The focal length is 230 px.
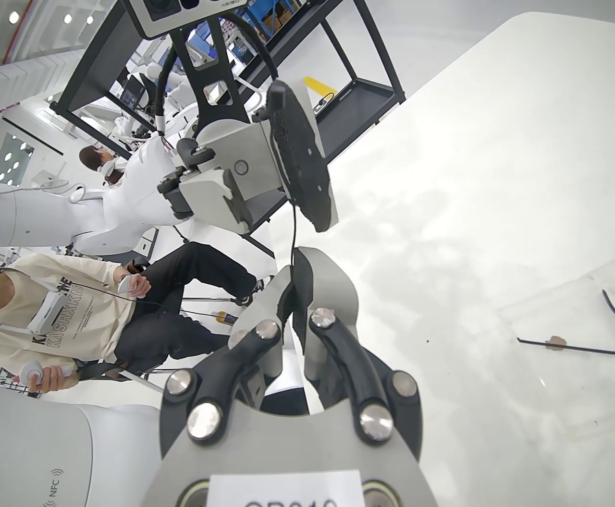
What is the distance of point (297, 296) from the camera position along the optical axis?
10.7cm

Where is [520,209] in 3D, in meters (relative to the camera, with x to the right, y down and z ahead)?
(0.228, -0.047, 0.220)

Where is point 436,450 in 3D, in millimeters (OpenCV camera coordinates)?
(117, 166, 184)

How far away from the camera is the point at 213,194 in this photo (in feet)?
0.340

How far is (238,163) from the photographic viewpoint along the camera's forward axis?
0.456ft

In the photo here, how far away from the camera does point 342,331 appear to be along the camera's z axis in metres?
0.078

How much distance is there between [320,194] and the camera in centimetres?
10.5

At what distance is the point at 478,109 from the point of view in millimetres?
300

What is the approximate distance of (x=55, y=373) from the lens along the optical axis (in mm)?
740

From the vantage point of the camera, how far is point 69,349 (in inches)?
30.80

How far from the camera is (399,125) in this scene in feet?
1.275

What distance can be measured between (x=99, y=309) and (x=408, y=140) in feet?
3.742

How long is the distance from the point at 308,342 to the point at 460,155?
0.339 meters

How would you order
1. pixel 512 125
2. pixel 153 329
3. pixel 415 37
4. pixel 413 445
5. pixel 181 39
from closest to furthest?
1. pixel 413 445
2. pixel 181 39
3. pixel 512 125
4. pixel 153 329
5. pixel 415 37

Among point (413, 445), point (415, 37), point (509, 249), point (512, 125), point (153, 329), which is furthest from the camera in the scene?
point (415, 37)

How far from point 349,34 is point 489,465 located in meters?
3.608

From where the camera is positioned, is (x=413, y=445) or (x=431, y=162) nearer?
(x=413, y=445)

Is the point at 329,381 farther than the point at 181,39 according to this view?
No

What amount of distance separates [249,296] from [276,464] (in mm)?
1197

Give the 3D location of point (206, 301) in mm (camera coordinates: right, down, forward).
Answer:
(-548, 280, 1336)

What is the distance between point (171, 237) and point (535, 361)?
3053 mm

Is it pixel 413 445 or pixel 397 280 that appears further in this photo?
pixel 397 280

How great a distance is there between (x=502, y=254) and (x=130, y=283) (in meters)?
1.043
